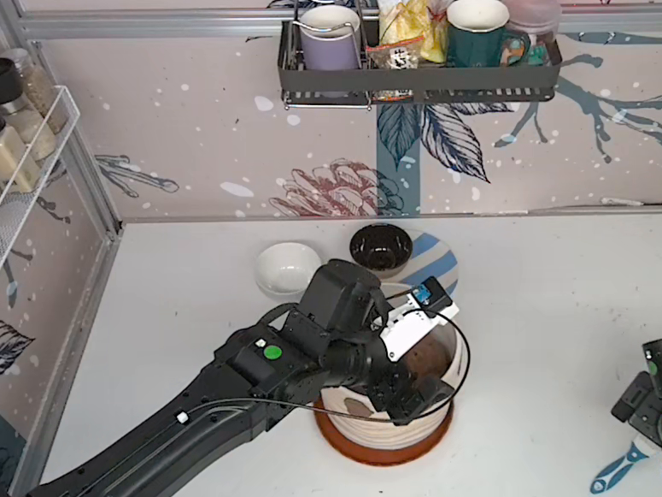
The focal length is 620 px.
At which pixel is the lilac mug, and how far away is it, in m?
(331, 36), 0.814 m
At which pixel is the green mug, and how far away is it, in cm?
(475, 33), 81.1 cm
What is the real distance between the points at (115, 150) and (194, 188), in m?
0.157
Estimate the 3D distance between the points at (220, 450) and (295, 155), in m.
0.766
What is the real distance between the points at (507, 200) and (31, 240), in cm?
87.5
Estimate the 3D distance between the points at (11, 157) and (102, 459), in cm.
50.4
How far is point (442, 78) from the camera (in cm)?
89.5
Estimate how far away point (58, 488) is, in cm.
43.6
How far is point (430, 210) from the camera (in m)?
1.268
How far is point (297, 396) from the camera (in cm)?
54.7
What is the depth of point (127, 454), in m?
0.461
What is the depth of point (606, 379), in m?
1.003
